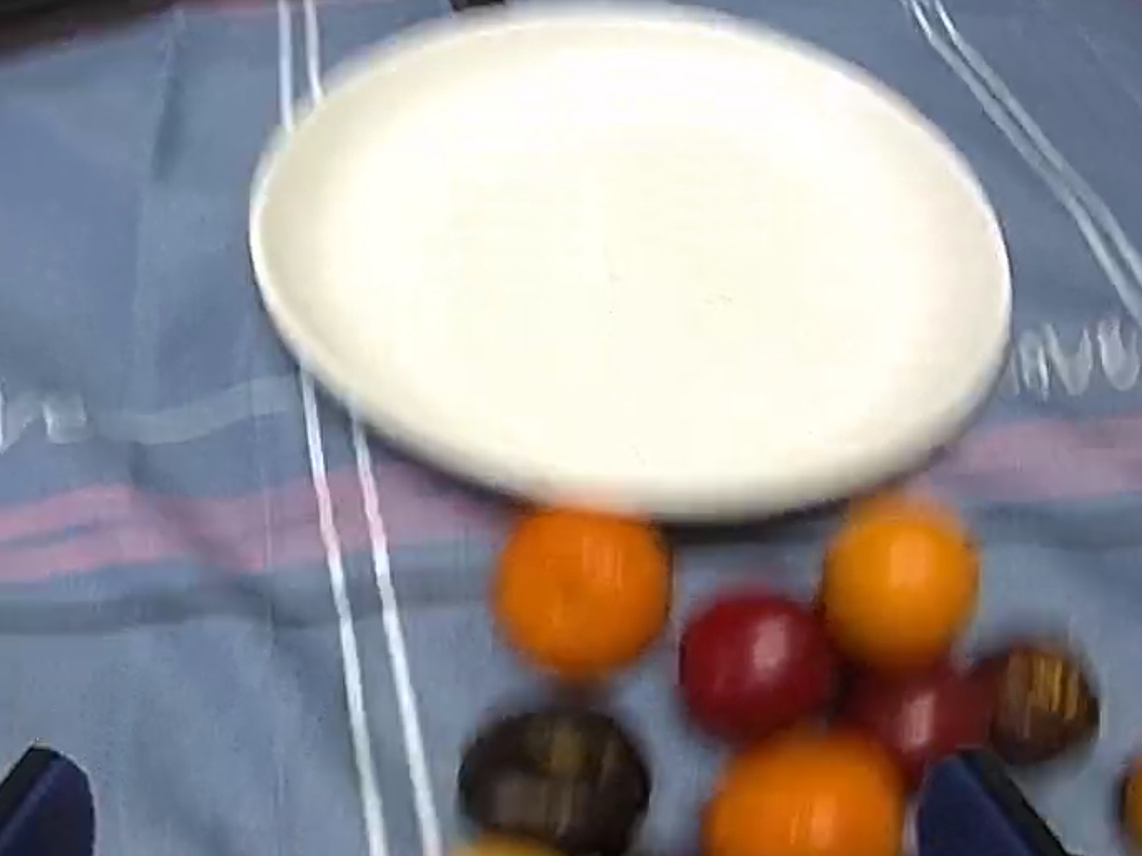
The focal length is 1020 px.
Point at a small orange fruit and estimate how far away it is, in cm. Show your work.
Location: (581, 582)
Opposite edges: (491, 595), (670, 595)
Size in pixels = 670 - 491 = 179 px
Physical size ≈ 4.5 cm
Depth = focal length × physical size / size in pixels = 1020 × 4.5 / 179 = 25.6 cm
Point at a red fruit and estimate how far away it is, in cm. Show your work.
Location: (756, 665)
Opposite edges: (681, 687), (828, 638)
Size in pixels = √((828 - 681)² + (687 - 638)²) = 155 px
Physical size ≈ 3.7 cm
Depth = focal length × physical size / size in pixels = 1020 × 3.7 / 155 = 24.3 cm
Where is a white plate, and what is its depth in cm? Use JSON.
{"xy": [618, 258], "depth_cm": 35.3}
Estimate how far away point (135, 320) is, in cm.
34.1
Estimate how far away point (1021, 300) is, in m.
0.344
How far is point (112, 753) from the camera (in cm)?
24.9
